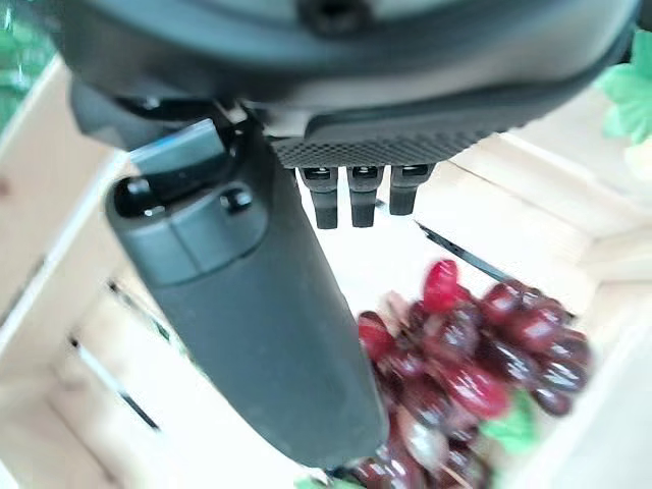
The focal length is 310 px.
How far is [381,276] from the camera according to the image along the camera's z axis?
285 mm

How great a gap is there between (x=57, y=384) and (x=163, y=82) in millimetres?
418

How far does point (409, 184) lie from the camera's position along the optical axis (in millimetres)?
148

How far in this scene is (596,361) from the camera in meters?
0.194

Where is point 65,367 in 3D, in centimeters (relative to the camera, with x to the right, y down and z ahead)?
(-27.6, 12.3, 32.9)

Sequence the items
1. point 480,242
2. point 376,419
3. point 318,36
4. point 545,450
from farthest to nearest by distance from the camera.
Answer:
point 480,242, point 545,450, point 376,419, point 318,36

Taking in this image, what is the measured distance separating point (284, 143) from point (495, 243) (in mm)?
260

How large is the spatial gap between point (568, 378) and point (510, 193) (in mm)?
162

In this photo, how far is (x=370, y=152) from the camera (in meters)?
0.087

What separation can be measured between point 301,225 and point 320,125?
20 millimetres

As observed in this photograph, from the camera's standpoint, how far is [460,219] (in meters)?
0.283

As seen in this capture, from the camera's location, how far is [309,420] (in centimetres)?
7.6

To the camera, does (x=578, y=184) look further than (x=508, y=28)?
Yes

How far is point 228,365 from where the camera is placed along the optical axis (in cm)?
6.3

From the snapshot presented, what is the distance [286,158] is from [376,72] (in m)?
0.047

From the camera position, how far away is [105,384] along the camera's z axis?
320mm

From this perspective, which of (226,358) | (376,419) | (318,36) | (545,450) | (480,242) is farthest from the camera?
(480,242)

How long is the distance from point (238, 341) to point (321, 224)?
12.5cm

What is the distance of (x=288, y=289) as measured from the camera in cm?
6.1

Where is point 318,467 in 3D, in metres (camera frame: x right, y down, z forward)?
(-0.002, 0.063, 0.090)

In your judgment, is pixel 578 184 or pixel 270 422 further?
pixel 578 184

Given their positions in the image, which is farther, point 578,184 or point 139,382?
point 139,382

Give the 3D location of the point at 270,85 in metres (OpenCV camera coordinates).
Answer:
(-0.008, -0.024, 0.045)
